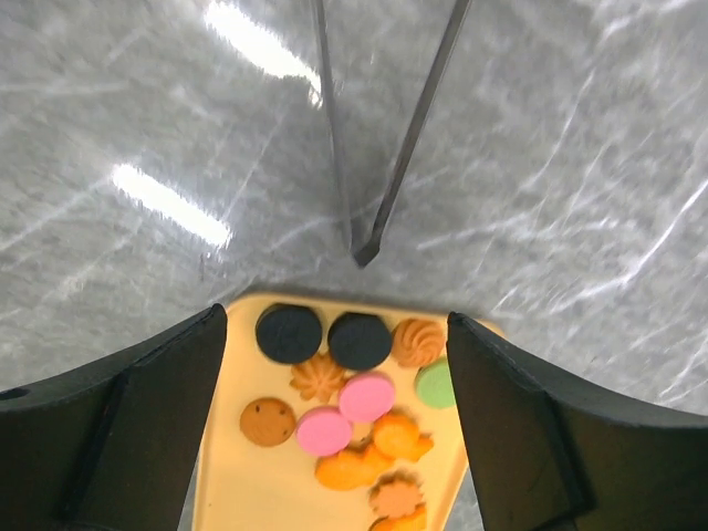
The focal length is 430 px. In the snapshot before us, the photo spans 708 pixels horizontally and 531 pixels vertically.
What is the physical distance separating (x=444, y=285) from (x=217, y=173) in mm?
174

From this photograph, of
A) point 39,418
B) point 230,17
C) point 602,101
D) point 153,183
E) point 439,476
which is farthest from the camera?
point 439,476

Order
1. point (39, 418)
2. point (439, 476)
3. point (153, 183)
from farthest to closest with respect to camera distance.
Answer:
1. point (439, 476)
2. point (153, 183)
3. point (39, 418)

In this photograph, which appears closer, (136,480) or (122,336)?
(136,480)

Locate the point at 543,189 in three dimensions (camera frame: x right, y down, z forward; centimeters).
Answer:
(13.4, -5.5, 30.2)

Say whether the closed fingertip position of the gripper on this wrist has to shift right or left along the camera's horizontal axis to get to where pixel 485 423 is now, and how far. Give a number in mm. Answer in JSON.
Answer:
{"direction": "right", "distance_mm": 39}

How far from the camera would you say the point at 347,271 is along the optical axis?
0.303 meters

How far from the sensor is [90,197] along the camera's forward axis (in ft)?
0.857

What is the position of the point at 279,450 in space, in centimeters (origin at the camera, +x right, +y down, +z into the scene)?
(-5.9, 14.7, 34.7)

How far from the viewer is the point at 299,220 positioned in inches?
11.22

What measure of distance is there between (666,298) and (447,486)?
0.805ft

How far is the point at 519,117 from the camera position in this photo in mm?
281

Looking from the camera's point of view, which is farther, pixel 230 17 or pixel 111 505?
pixel 230 17

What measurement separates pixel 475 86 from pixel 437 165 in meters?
0.053

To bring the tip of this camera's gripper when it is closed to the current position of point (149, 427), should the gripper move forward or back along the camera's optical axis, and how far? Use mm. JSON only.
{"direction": "back", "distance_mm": 54}

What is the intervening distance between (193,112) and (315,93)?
0.073m

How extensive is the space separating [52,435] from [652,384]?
1.501 feet

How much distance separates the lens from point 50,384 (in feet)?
0.271

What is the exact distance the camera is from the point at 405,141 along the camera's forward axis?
27.6 cm

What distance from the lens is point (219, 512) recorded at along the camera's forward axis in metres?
0.363

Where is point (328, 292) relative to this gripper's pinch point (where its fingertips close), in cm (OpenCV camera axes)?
(-1.1, -0.1, 15.7)

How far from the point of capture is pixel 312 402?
0.335 meters

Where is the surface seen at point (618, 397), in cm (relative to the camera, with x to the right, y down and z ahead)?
(5.1, 2.5, 8.2)

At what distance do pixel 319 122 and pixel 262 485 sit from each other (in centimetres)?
29.1

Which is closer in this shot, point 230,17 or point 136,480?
point 136,480

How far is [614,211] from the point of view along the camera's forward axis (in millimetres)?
316

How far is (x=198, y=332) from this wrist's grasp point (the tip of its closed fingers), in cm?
4.6
